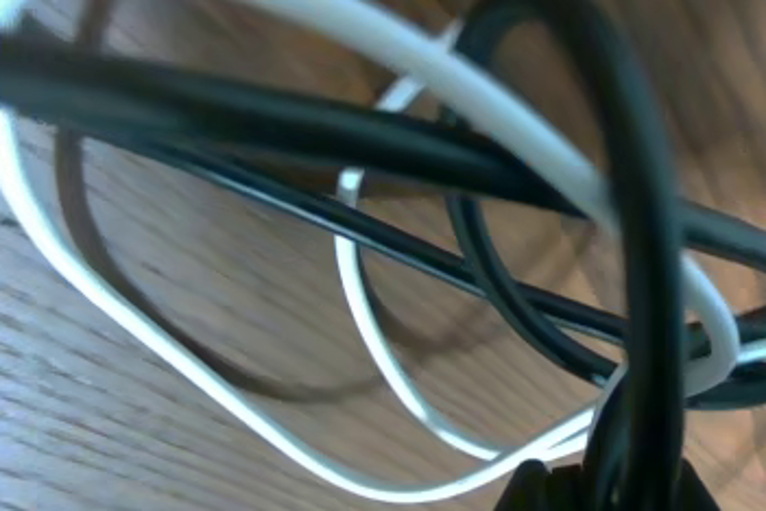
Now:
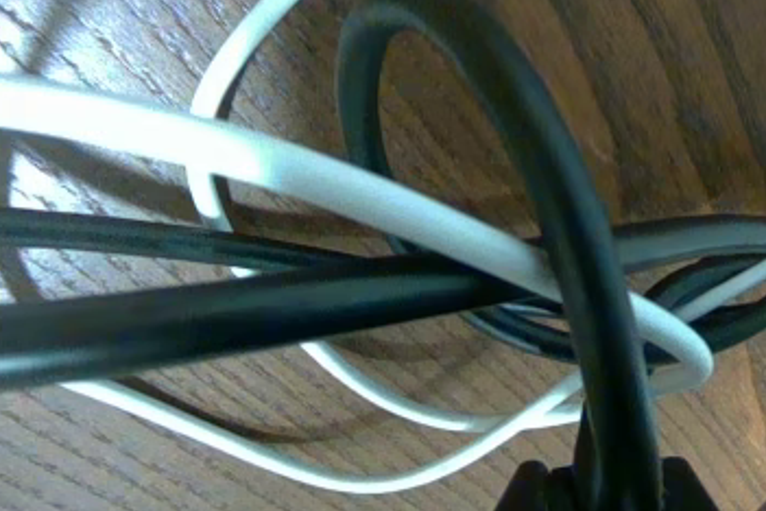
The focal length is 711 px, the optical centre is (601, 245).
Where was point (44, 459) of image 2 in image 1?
out of view
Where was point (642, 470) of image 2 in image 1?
on the gripper
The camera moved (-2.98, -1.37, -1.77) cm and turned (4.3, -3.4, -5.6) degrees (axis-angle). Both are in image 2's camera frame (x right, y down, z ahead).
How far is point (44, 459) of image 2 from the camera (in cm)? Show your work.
Same point in image 1: out of view, so can't triangulate
Estimated depth ~ 10.7 cm
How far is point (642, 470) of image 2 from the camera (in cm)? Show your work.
Same point in image 1: it moves with the camera, so can't triangulate
Estimated depth ~ 6.9 cm
